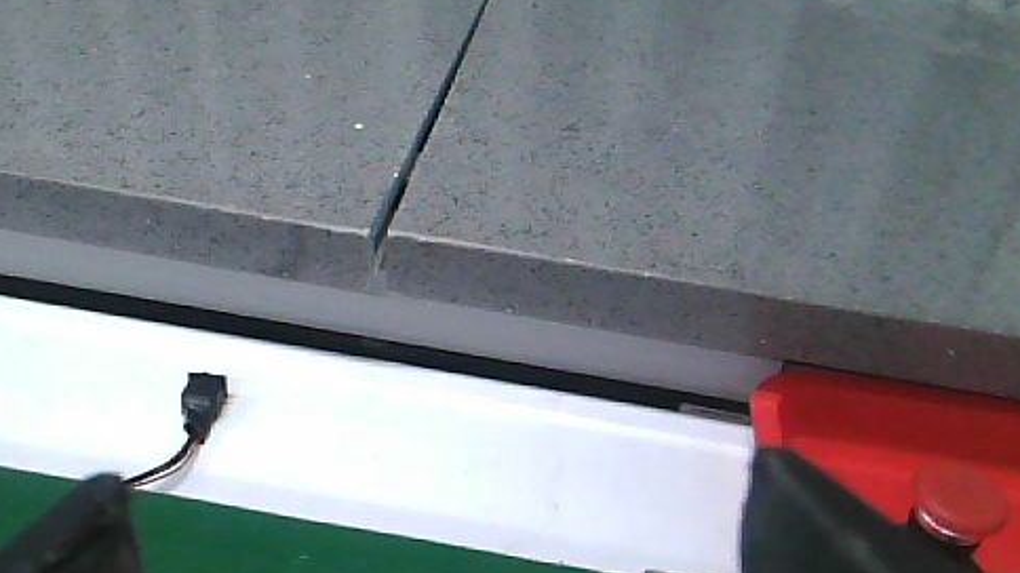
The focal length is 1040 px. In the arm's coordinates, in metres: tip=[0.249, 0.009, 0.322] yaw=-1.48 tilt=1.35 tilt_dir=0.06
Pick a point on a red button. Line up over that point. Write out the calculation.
Red button: at (962, 504)
Going straight down, the gripper lands: below the picture
Offset right in the picture ~ 0.236 m
Offset up in the picture ~ 0.224 m
Picture right, in the arm's axes = (cos(yaw), sin(yaw)) = (cos(-1.48), sin(-1.48)) = (0.091, -0.996)
Picture up, in the arm's axes = (-sin(yaw), cos(yaw)) = (0.996, 0.091)
Move = offset right * picture right + offset up * picture up = 0.236 * (0.091, -0.996) + 0.224 * (0.996, 0.091) = (0.245, -0.215) m
Target = tip + move = (0.249, 0.009) + (0.245, -0.215) = (0.494, -0.206) m
Length of the move = sqrt(0.245**2 + (-0.215)**2) = 0.326 m
Lined up to begin with (within 0.02 m)? 0.326 >= 0.02, so no
